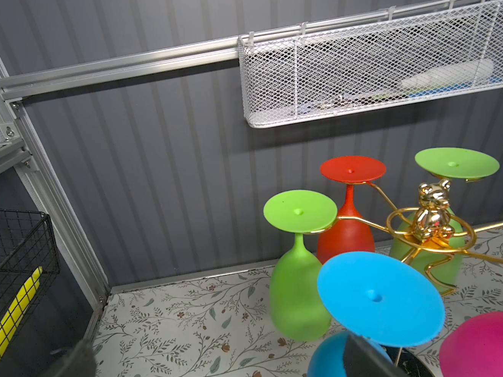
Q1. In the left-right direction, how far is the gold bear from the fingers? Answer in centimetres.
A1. right 19.4

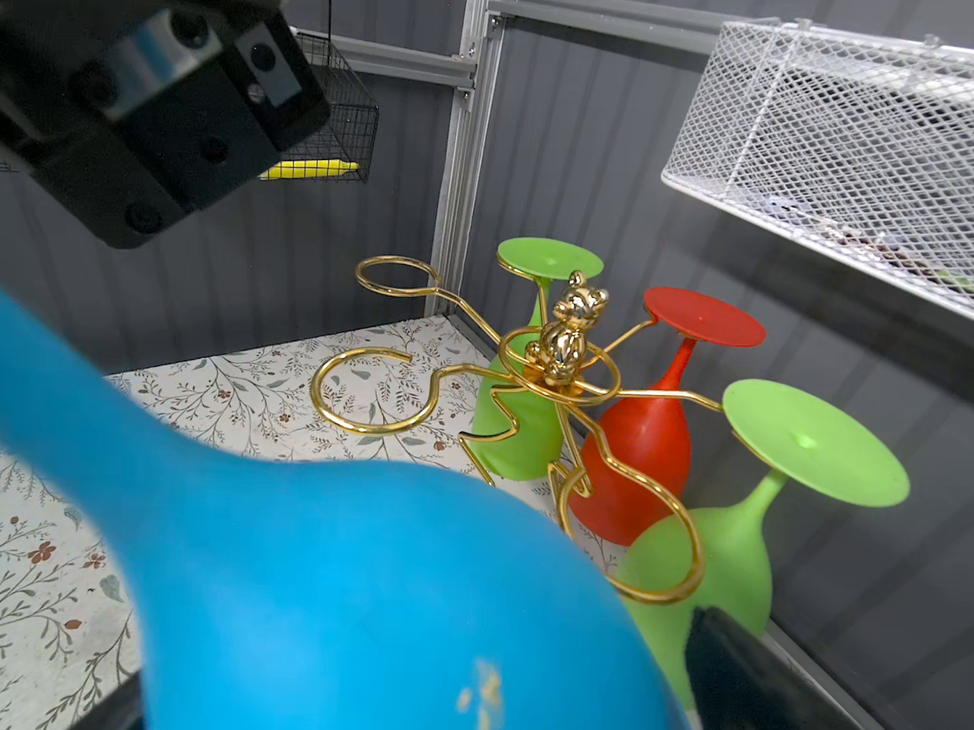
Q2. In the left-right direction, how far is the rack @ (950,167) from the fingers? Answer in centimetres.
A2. right 29.1

